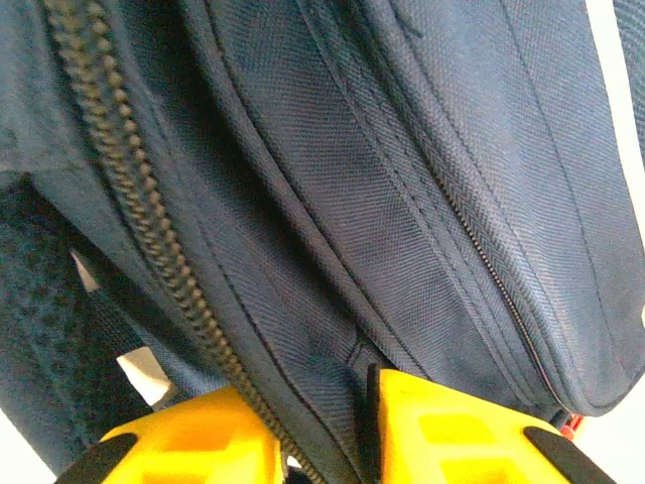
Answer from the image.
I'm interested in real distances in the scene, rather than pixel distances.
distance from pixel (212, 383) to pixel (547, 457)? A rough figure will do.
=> approx 65 mm
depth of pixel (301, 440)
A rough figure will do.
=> Roughly 67 mm from the viewpoint.
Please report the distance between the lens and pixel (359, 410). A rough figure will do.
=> Depth: 76 mm.
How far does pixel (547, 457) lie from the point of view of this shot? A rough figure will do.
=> Its depth is about 56 mm.
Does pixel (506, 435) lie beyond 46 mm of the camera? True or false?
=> True.
